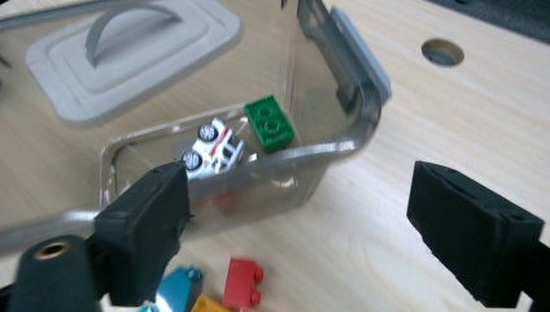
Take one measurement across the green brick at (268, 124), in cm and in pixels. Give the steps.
Actual size ~ 3.4 cm
Opposite edges: (254, 131), (286, 117)
Size in pixels = sqrt((286 - 254)**2 + (131 - 117)**2) = 35 px
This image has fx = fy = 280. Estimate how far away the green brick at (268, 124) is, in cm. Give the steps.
Depth = focal length * actual size / size in pixels = 280 * 3.4 / 35 = 27.2 cm
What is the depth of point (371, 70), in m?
0.160
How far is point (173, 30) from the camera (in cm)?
36.0
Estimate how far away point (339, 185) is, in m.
0.263
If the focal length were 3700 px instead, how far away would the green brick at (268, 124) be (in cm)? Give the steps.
Depth = focal length * actual size / size in pixels = 3700 * 3.4 / 35 = 359.4 cm
